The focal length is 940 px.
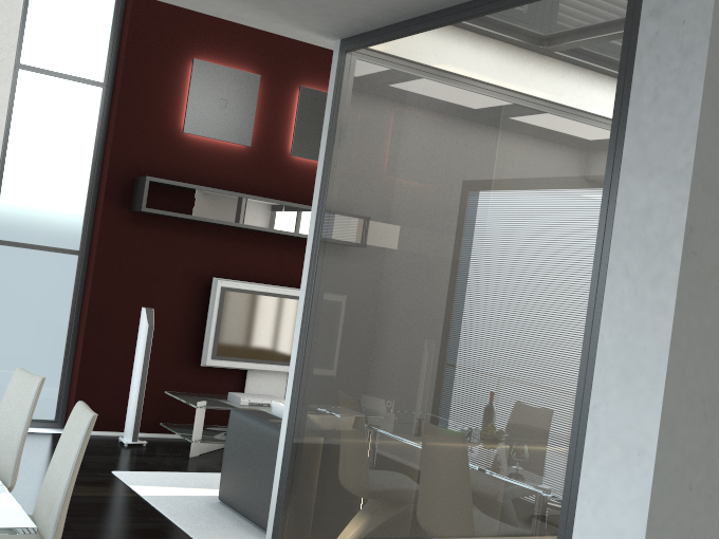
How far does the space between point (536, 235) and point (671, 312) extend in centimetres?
59

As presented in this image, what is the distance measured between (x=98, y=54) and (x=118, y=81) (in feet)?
1.06

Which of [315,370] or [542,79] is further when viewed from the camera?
[315,370]

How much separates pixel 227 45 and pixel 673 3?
6384 millimetres

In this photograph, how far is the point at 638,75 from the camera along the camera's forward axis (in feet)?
9.00

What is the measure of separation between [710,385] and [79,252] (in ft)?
21.4

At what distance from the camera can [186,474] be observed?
708 centimetres

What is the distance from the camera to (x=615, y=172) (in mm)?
2770

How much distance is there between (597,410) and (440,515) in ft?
2.63

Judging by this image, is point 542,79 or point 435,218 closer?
point 542,79

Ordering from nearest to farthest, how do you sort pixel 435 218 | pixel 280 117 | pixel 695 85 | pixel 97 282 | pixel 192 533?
pixel 695 85 → pixel 435 218 → pixel 192 533 → pixel 97 282 → pixel 280 117

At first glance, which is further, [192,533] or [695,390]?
[192,533]

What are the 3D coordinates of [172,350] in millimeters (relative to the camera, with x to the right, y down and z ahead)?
(-1694, 734, 8449)

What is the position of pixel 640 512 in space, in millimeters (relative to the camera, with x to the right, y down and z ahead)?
(748, 648, 2551)

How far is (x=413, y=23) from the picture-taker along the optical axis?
3.76m

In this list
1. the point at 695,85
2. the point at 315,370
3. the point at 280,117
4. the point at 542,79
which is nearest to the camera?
the point at 695,85

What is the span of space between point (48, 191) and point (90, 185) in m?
0.37

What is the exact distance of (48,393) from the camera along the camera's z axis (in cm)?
808

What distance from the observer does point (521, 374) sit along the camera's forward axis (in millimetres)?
3000

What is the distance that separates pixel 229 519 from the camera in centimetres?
599

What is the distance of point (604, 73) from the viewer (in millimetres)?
2863

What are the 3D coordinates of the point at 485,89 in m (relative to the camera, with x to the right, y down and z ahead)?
(0.45, -0.64, 3.33)

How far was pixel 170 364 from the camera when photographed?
8.44 m
